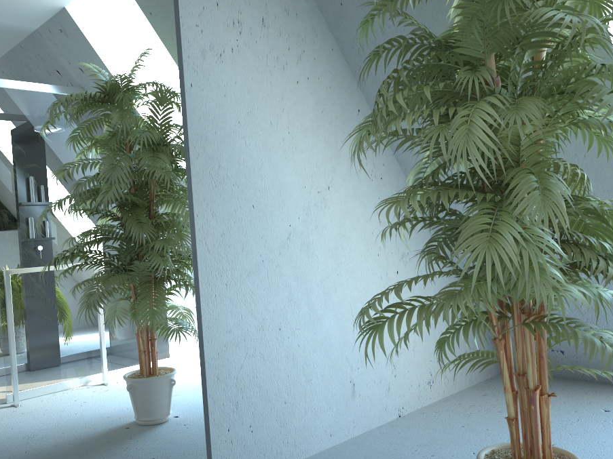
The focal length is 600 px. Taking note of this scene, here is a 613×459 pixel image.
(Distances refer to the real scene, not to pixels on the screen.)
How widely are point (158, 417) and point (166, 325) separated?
32cm

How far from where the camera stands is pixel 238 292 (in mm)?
2351

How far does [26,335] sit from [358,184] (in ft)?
5.41

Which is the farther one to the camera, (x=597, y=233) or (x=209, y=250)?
(x=209, y=250)

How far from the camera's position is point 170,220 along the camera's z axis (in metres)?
2.17

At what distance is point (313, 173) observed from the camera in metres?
2.69

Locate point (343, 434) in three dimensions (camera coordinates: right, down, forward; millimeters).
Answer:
(166, 931, 2724)

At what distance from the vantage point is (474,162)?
4.24ft

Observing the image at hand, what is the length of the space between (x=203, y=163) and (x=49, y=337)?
83 centimetres

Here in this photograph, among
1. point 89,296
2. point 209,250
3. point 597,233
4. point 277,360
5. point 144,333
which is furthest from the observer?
point 277,360

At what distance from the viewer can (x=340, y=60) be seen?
2.86m

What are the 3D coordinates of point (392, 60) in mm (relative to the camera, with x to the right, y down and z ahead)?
(387, -765, 2742)

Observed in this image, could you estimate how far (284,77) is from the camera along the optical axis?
8.51ft

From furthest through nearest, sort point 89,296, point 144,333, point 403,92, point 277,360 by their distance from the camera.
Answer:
1. point 277,360
2. point 144,333
3. point 89,296
4. point 403,92

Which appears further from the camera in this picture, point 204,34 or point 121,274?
point 204,34

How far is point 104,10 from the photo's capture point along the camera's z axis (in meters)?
2.03

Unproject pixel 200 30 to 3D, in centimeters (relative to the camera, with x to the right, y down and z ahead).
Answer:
(-40, -76, 229)

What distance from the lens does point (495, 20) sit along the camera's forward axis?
165 cm

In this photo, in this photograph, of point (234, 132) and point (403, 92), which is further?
point (234, 132)

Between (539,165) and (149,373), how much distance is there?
142cm

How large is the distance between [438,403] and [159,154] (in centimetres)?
202

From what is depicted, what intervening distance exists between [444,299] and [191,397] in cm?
113

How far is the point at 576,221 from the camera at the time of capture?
1864 mm
